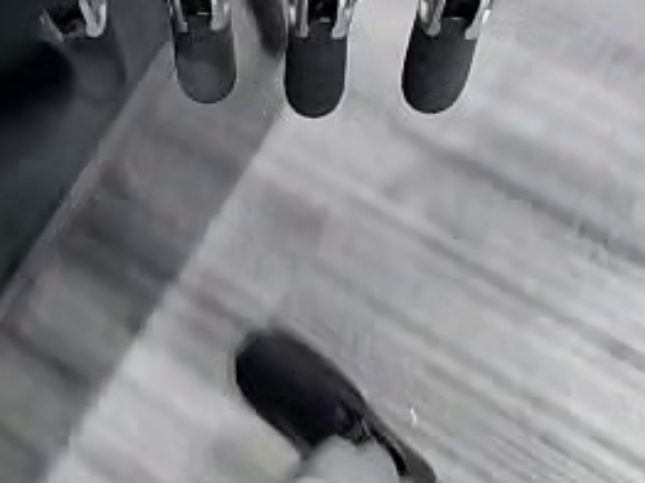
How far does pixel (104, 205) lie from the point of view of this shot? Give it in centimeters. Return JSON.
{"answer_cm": 62.2}

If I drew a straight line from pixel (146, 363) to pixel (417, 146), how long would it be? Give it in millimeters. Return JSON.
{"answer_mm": 274}

